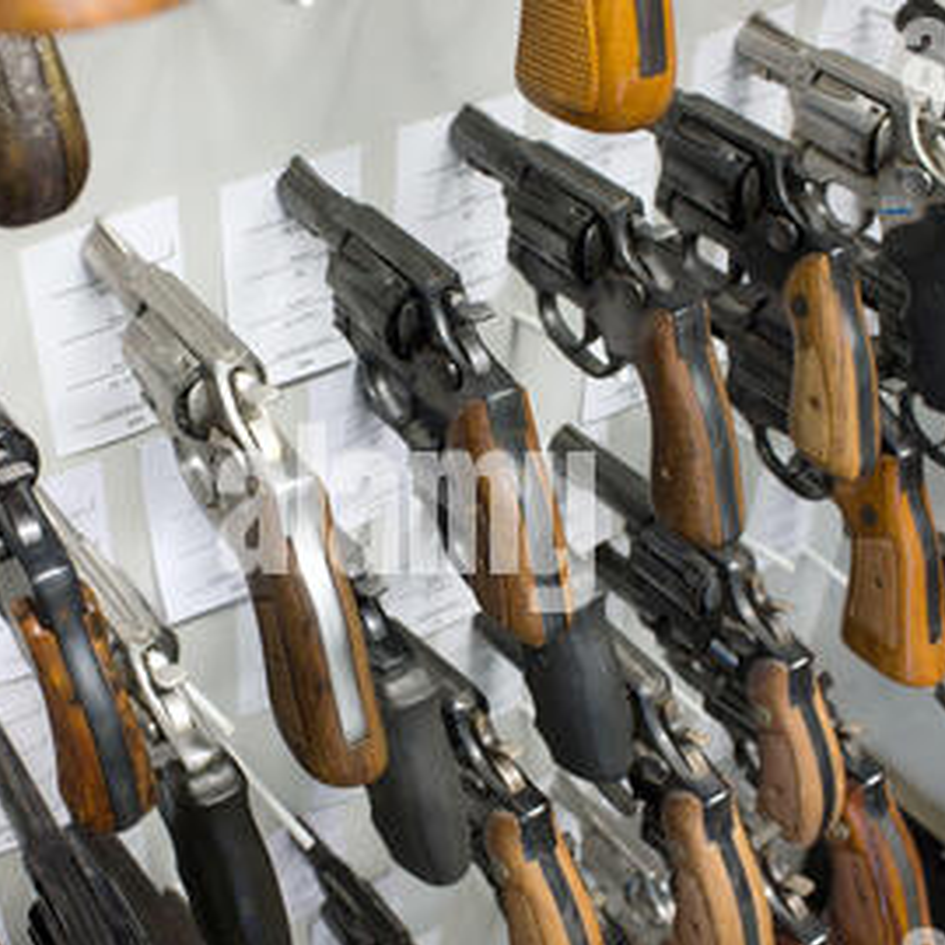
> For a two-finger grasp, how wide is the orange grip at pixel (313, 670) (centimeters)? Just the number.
3.6
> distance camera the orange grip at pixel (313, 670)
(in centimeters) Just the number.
83.5
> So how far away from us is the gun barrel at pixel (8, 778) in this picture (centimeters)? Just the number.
94.9
